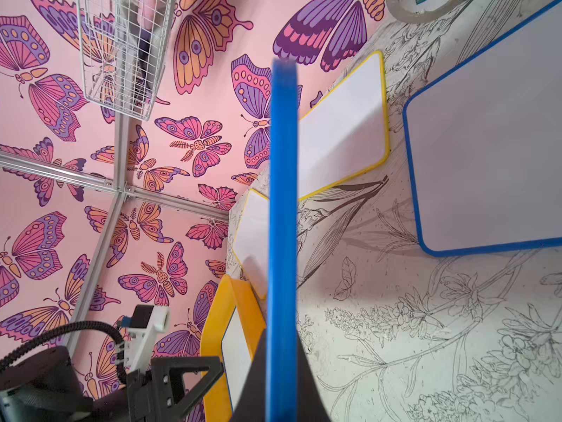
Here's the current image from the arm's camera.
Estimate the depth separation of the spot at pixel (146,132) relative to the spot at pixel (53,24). 21.4 centimeters
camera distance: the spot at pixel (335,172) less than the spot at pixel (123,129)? yes
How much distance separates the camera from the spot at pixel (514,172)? 22.7 centimeters
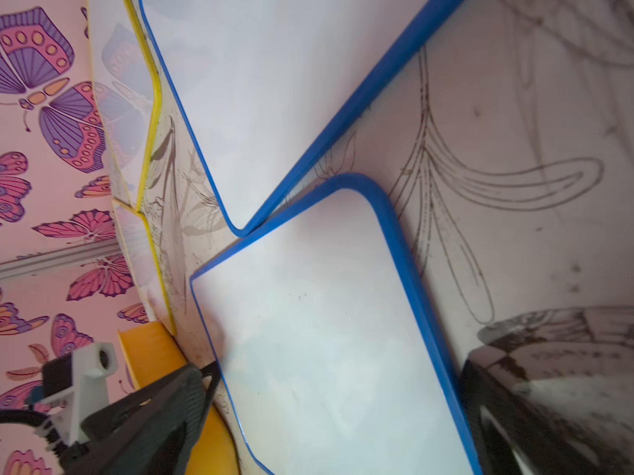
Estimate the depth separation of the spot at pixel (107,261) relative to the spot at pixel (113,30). 51.4 centimeters
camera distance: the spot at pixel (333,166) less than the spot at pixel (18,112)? yes
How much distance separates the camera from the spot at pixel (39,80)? 43.1 centimeters
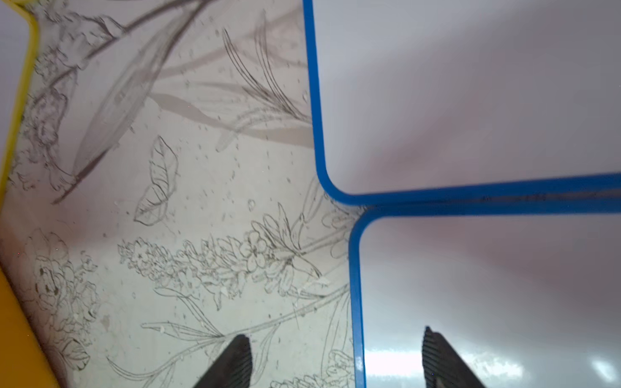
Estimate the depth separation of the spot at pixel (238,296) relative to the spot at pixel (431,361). 10.3 centimeters
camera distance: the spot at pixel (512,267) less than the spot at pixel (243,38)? yes
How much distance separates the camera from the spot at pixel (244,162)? 18.3 centimeters
